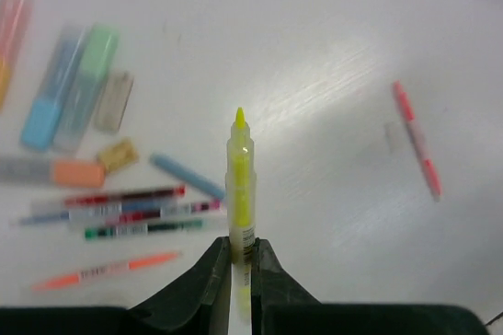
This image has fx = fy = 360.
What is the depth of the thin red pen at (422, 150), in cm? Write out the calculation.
Real span: about 13.9 cm
Opposite edges: (396, 82), (440, 196)
Span in the image = sqrt((440 - 396)^2 + (196 - 82)^2) = 122 px
Depth = focal length * real span / span in the image = 360 * 13.9 / 122 = 41.0 cm
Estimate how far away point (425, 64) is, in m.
0.392
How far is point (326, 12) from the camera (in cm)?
36.7
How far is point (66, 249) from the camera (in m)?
0.346
